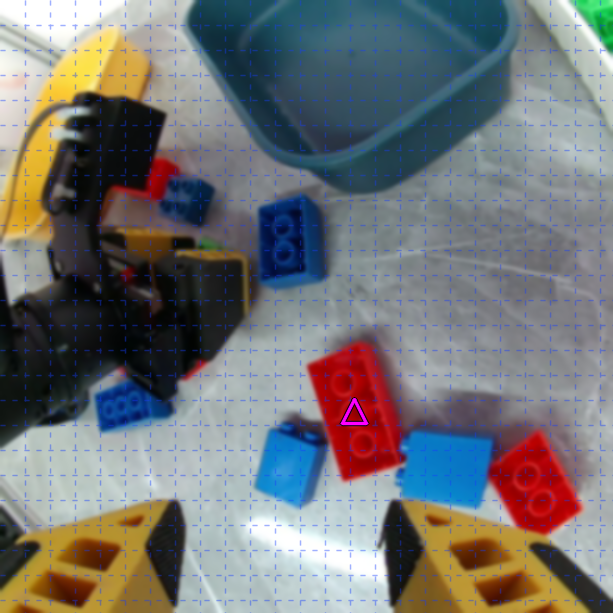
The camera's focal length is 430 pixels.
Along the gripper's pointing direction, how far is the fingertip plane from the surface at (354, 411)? 10.4 centimeters.
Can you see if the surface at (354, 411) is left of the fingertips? No.
